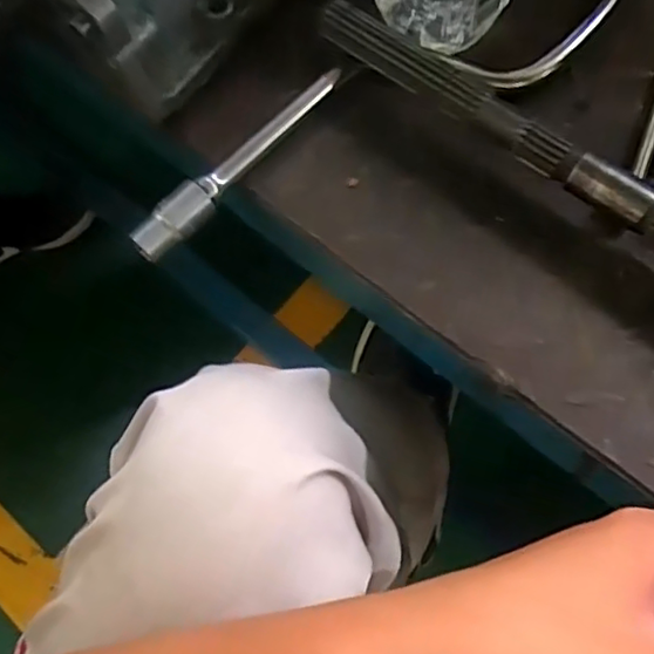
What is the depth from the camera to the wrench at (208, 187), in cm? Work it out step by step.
Edge pixels: (138, 251), (344, 70)
Physical span parallel to the image plane ≈ 12.9 cm
Apparent span = sqrt((344 - 138)^2 + (251 - 70)^2) = 274 px
Focal length ≈ 690 px
Depth = focal length * physical span / apparent span = 690 * 12.9 / 274 = 32.5 cm
